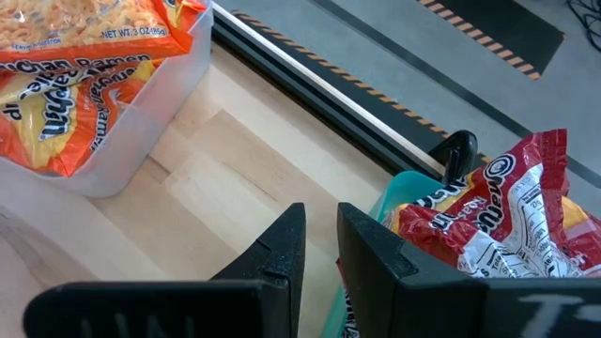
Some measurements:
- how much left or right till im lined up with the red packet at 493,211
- For the red packet at 493,211: 7.4 cm to the right.
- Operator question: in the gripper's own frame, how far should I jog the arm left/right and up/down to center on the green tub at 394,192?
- The sideways and vertical offset from the gripper's axis to the green tub at 394,192 is 5.4 cm to the right and 3.3 cm down.
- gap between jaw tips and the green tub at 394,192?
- The green tub at 394,192 is 11.5 cm away.
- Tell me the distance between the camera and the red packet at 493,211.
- 13.3 cm from the camera.
